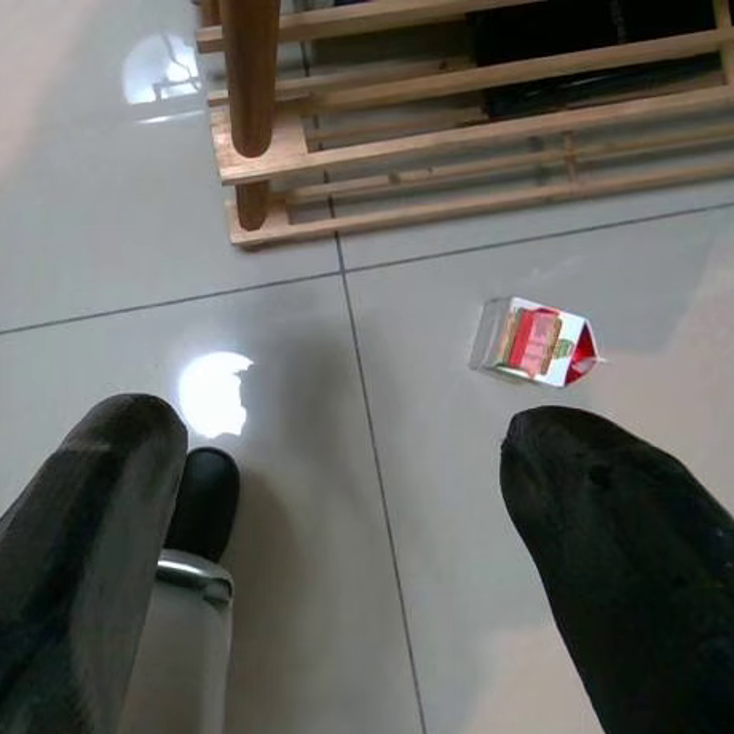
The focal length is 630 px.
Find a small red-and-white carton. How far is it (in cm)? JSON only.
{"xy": [532, 342], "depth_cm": 57.8}
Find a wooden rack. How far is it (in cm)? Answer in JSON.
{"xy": [283, 160], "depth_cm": 37.5}
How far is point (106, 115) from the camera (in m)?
0.63
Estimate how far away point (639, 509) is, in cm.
6.9
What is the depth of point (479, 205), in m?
0.62
